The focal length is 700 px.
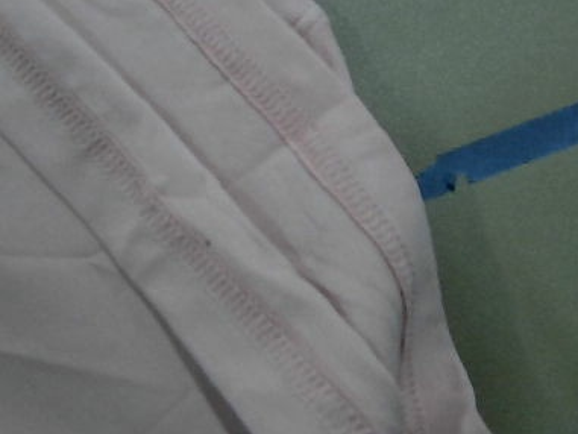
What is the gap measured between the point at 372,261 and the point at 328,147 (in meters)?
0.032

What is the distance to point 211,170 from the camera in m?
0.188

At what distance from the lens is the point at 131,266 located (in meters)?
0.187

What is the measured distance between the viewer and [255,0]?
193 mm

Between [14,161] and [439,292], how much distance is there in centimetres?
11.9

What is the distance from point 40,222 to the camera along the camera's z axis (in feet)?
0.625

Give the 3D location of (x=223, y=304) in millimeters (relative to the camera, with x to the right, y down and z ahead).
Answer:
(-17, 22, 183)

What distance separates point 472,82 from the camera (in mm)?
185

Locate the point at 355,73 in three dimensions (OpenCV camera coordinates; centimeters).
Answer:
(1.8, -3.9, 18.8)

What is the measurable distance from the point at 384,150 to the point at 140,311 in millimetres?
77

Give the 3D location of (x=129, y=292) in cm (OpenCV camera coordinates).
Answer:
(-4.2, 2.0, 18.6)

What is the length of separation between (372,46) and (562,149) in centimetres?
5.7

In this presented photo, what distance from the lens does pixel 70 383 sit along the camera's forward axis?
18.5 cm

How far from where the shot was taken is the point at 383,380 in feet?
0.577

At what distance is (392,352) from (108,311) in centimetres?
7.4

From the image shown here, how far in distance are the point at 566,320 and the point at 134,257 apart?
0.366 feet

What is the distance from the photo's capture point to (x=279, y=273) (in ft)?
0.600

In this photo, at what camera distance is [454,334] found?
0.584ft
